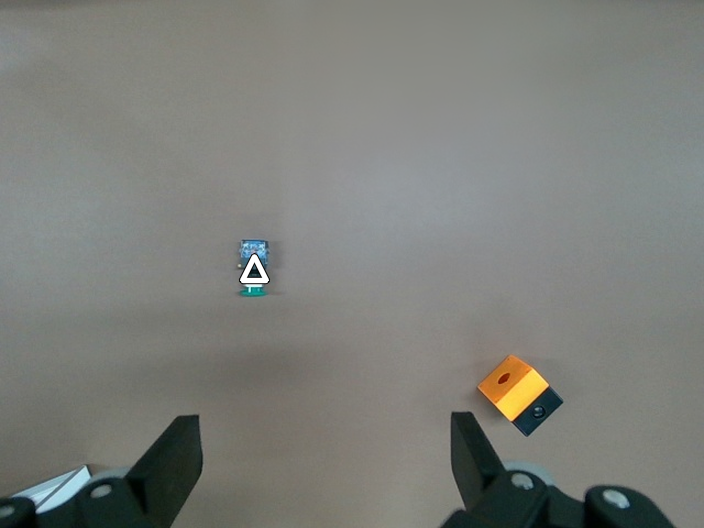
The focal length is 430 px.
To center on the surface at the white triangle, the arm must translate left.
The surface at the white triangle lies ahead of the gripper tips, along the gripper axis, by 428 millimetres.
